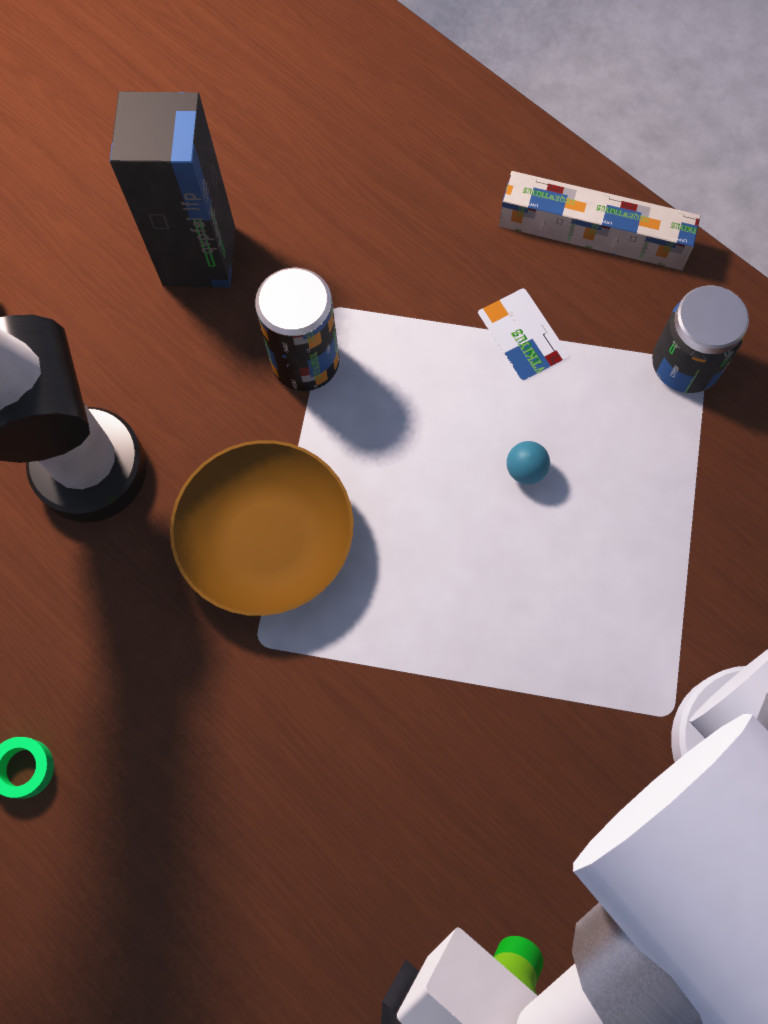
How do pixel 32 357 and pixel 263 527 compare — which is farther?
pixel 263 527

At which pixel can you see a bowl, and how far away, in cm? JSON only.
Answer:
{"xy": [261, 527], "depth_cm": 95.9}

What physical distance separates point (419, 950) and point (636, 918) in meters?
0.502

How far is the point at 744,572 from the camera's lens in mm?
942

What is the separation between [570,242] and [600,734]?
484 millimetres

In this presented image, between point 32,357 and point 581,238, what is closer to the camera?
point 32,357

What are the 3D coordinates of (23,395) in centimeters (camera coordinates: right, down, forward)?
(-26.4, -8.5, 76.7)

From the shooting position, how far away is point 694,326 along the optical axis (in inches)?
35.93

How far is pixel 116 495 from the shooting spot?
0.940 m

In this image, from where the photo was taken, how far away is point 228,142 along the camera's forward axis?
1.094 metres

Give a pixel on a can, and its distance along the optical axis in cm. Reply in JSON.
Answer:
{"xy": [298, 328], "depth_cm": 88.9}

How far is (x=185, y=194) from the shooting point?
0.894 meters

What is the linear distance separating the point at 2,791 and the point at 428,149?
2.438 feet

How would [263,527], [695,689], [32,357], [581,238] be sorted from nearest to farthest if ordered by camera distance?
[32,357], [695,689], [263,527], [581,238]

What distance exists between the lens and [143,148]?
0.856 m

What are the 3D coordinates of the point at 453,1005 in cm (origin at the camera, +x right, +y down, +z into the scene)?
(3.1, 22.1, 46.8)

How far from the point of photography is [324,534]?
0.950m

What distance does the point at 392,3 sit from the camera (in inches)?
45.14

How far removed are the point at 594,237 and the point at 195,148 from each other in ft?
1.310
